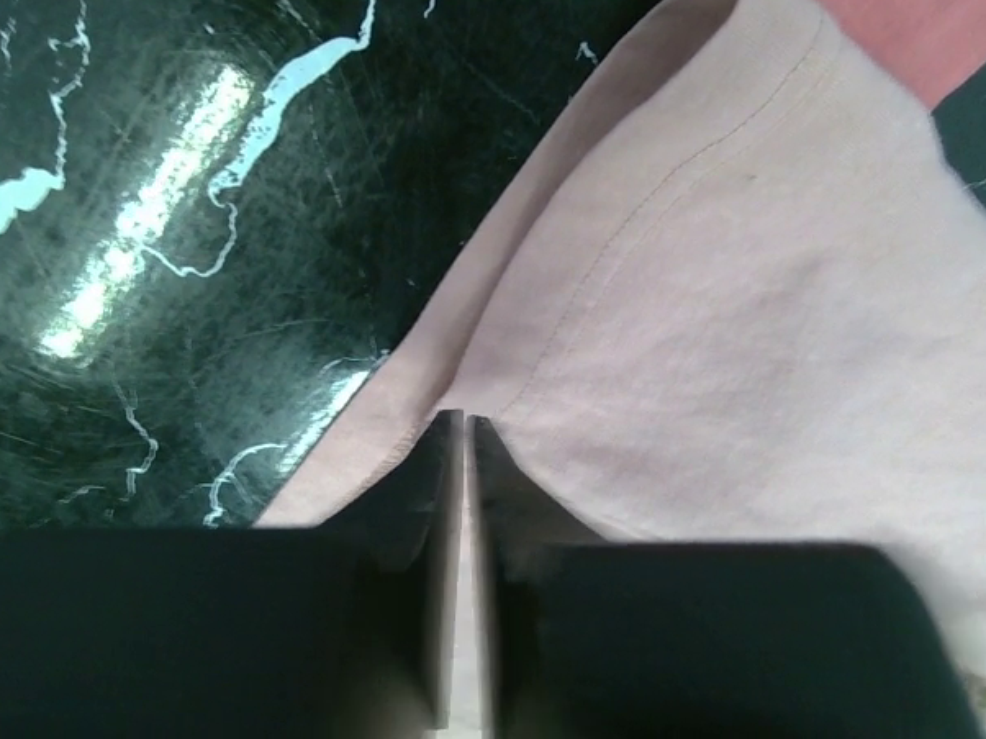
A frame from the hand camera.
Forward distance along the tool axis, fingertips to the pink cloth located at (916, 9)? [mm]
About 66 mm
Can you confirm the jaws are lined up with the pink cloth located at (916, 9) to within 50 mm?
No
